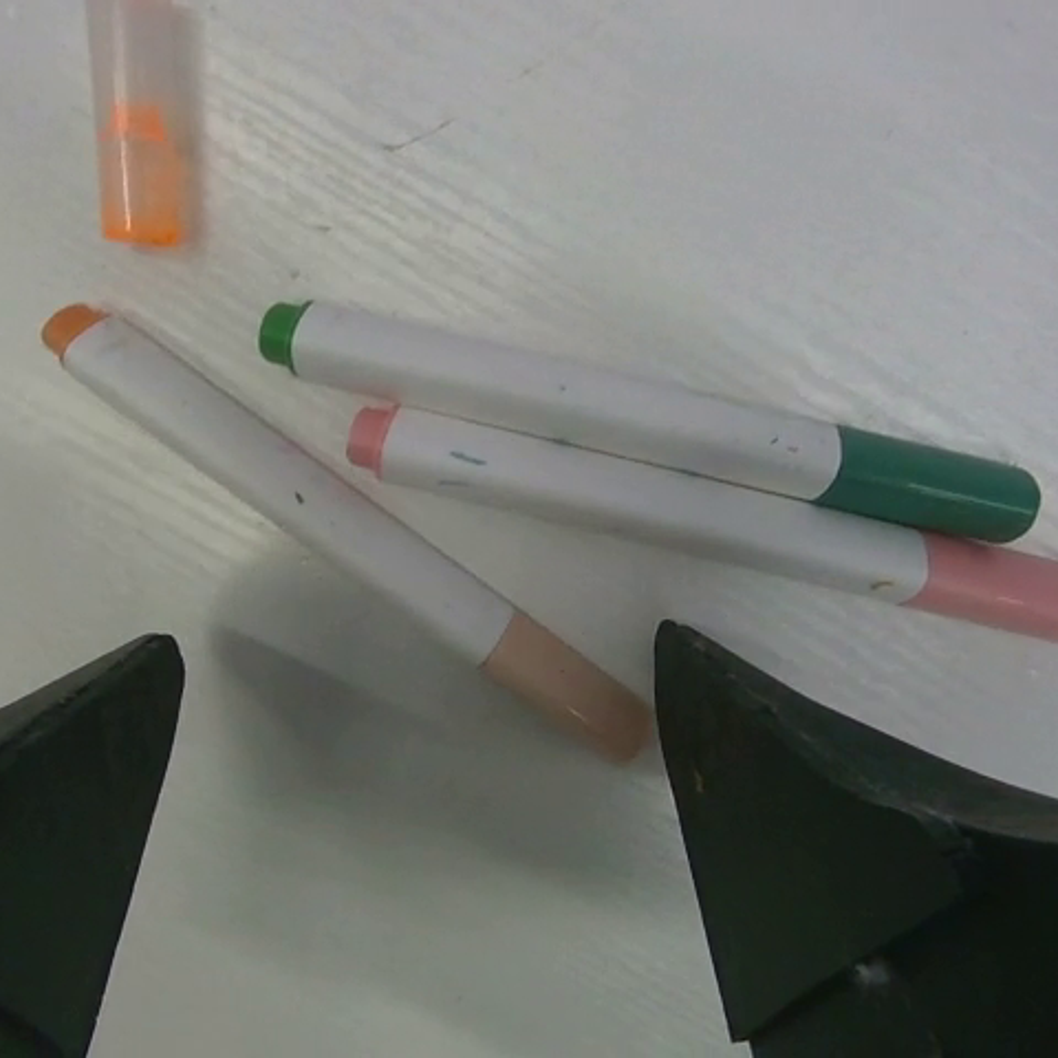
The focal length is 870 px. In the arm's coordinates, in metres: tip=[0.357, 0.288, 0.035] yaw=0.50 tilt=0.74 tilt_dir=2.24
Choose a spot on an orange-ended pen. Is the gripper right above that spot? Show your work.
Orange-ended pen: pixel (135, 38)
Where the gripper would land: (419, 639)
Offset right in the image ≈ -0.044 m
Offset up in the image ≈ 0.101 m
Image right, in the arm's axes = (cos(yaw), sin(yaw)) = (cos(0.50), sin(0.50)) = (0.878, 0.479)
Image up, in the arm's axes = (-sin(yaw), cos(yaw)) = (-0.479, 0.878)
Move = offset right × image right + offset up × image up = -0.044 × (0.878, 0.479) + 0.101 × (-0.479, 0.878) = (-0.087, 0.068) m
Goal = tip + move = (0.357, 0.288) + (-0.087, 0.068) = (0.270, 0.356) m
Distance to move = √((-0.087)² + 0.068²) = 0.110 m
Lined up (within 0.02 m)? 0.110 ≥ 0.02, so no
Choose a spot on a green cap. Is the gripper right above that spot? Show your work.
Green cap: pixel (281, 320)
Where the gripper would land: (419, 639)
Offset right in the image ≈ -0.018 m
Offset up in the image ≈ 0.054 m
Image right, in the arm's axes = (cos(yaw), sin(yaw)) = (cos(0.50), sin(0.50)) = (0.878, 0.479)
Image up, in the arm's axes = (-sin(yaw), cos(yaw)) = (-0.479, 0.878)
Move = offset right × image right + offset up × image up = -0.018 × (0.878, 0.479) + 0.054 × (-0.479, 0.878) = (-0.042, 0.039) m
Goal = tip + move = (0.357, 0.288) + (-0.042, 0.039) = (0.315, 0.327) m
Distance to move = √((-0.042)² + 0.039²) = 0.057 m
Lined up (within 0.02 m)? 0.057 ≥ 0.02, so no
